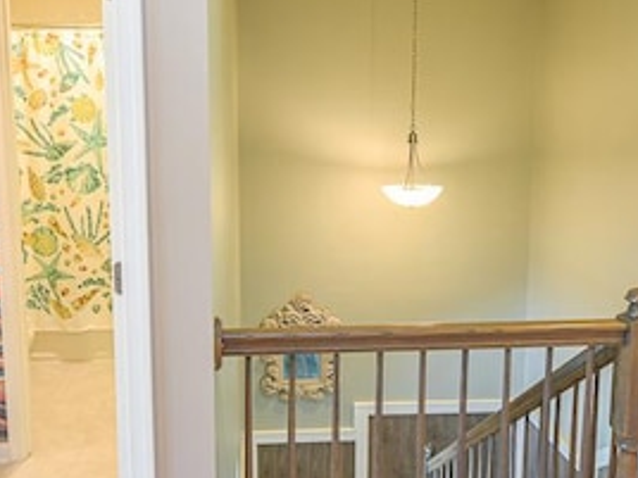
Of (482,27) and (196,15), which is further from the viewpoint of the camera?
(482,27)

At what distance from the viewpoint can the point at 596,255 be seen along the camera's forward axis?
3.90 metres

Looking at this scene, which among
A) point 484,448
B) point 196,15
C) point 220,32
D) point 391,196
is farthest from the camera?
point 391,196

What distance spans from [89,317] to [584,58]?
3.62 metres

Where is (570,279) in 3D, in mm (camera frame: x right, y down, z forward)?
(1587, 240, 4237)

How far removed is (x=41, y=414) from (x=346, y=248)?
7.48 feet

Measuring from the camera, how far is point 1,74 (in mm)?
2559

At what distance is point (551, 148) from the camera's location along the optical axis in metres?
4.43

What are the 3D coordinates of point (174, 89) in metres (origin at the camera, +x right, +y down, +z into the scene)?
(-0.33, -0.34, 1.40)

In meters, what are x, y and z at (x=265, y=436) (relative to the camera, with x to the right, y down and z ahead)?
(-0.41, 1.43, 4.77)

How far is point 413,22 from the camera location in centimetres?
439

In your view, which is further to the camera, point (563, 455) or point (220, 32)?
point (563, 455)

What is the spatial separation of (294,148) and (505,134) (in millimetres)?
1525

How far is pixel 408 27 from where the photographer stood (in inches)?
173

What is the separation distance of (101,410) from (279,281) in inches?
62.8

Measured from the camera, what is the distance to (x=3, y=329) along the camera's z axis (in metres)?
2.72

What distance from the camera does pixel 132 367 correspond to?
1.48 m

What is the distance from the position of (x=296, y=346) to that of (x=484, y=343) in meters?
0.49

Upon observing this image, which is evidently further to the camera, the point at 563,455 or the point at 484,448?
the point at 563,455

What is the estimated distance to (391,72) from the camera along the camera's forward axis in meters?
4.44

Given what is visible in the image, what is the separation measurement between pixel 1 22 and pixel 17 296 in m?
1.17

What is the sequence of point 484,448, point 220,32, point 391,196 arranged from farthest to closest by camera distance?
point 391,196, point 484,448, point 220,32

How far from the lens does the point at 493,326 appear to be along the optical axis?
1.70 metres
